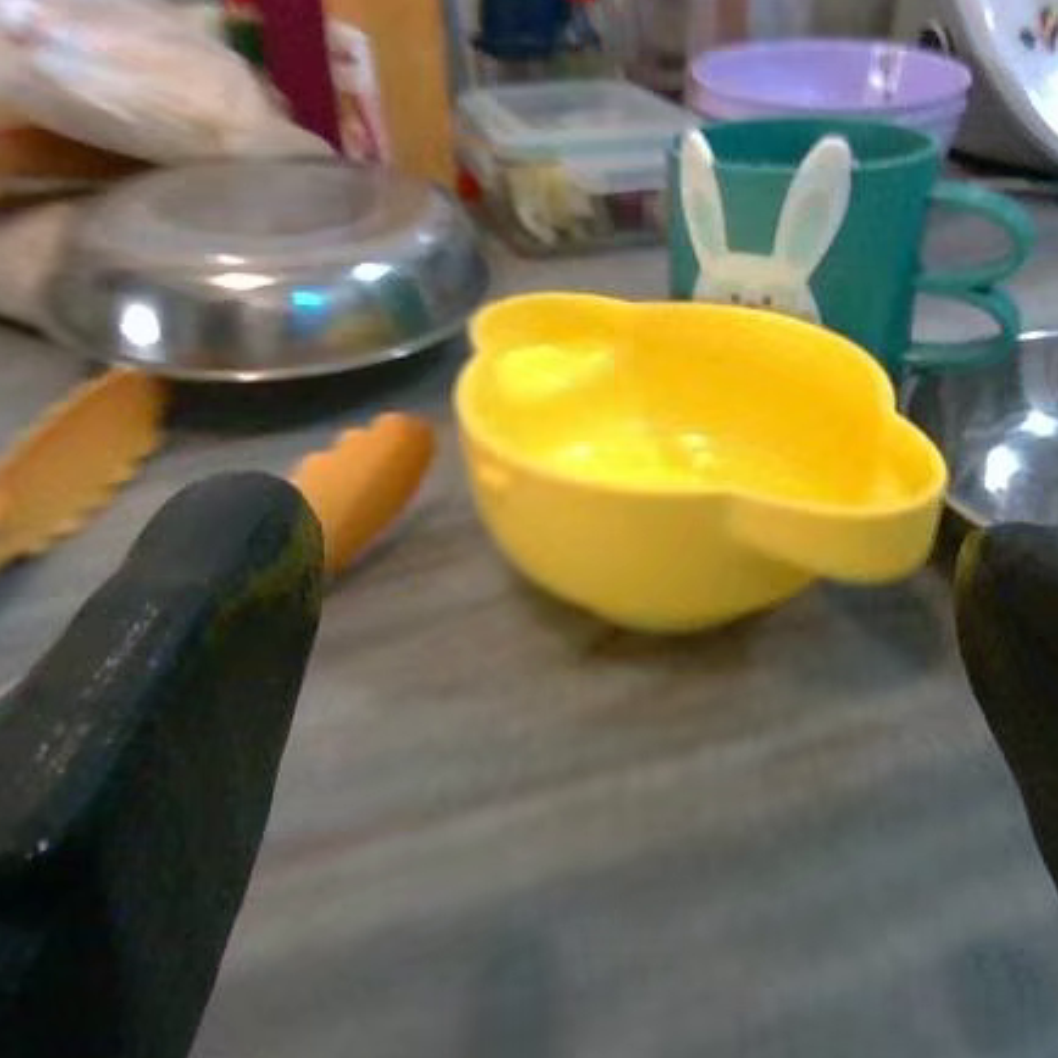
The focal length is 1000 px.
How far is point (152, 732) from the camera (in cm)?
6.2
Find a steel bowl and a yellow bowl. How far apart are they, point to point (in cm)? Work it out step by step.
Steel bowl: pixel (242, 271), depth ≈ 32.2 cm
Yellow bowl: pixel (681, 461), depth ≈ 27.7 cm
Offset in the image plane ≈ 15.2 cm
Depth offset = 32.2 - 27.7 = 4.5 cm
Total distance = √(offset in the image plane² + depth offset²) = √(15.2² + 4.5²) = 15.9 cm
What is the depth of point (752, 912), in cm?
17.1
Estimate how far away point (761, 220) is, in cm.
26.3
